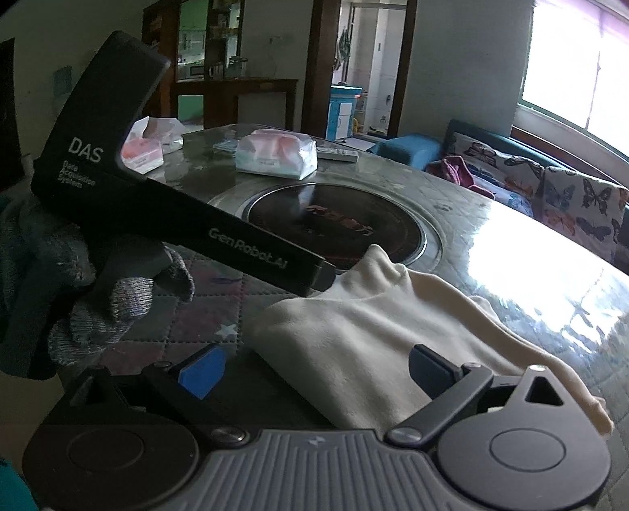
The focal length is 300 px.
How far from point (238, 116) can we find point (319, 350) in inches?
116.77

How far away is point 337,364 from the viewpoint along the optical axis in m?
0.179

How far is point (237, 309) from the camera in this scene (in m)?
0.243

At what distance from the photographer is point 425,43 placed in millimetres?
1572

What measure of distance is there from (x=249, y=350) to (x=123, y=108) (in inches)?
6.97

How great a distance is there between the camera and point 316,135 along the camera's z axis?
254.6 cm

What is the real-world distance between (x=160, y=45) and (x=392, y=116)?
353.7 centimetres

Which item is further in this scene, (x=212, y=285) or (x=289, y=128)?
(x=289, y=128)

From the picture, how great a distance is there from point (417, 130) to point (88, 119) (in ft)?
7.089

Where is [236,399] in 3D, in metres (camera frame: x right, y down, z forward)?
(-0.051, 0.093, 0.175)

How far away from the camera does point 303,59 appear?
2.132 metres

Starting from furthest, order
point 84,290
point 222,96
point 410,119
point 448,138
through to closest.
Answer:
point 222,96 > point 410,119 > point 448,138 > point 84,290

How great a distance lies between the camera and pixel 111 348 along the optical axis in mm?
189

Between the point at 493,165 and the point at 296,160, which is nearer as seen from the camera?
the point at 296,160

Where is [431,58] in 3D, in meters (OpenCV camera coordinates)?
(0.780, -1.357, 1.610)

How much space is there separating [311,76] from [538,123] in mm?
1923

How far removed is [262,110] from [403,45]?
139.5 cm

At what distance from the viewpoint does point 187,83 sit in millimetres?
2310

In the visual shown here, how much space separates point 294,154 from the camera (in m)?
0.459

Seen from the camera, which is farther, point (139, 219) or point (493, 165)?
point (493, 165)

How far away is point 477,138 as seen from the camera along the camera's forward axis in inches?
63.43

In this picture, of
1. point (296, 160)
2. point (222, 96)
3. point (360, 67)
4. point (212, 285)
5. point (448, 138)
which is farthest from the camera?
point (360, 67)

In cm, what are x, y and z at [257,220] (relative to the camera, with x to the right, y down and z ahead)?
(-7.1, -4.5, 37.2)
